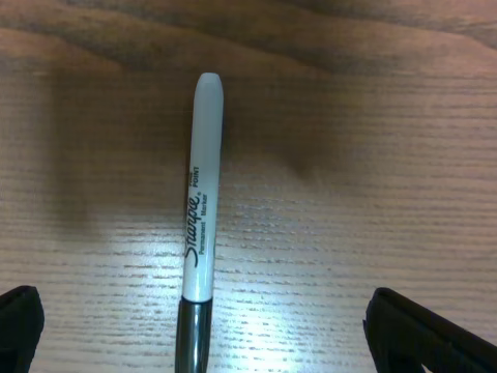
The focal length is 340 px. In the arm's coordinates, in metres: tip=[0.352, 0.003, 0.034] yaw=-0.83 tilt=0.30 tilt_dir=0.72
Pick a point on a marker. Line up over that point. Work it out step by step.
Marker: at (195, 309)
Going straight down, the gripper lands at: (198, 260)
Error right in the image ≈ -0.001 m
Error up in the image ≈ -0.021 m
Image right, in the arm's axes = (cos(yaw), sin(yaw)) = (cos(-0.83), sin(-0.83)) = (0.675, -0.738)
Image up, in the arm's axes = (-sin(yaw), cos(yaw)) = (0.738, 0.675)
Move = error right × image right + error up × image up = -0.001 × (0.675, -0.738) + (-0.021) × (0.738, 0.675) = (-0.016, -0.013) m
New position = tip + move = (0.352, 0.003) + (-0.016, -0.013) = (0.336, -0.010) m
Distance to move = √((-0.016)² + (-0.013)²) = 0.021 m
Already lined up (within 0.02 m)? 0.021 ≥ 0.02, so no
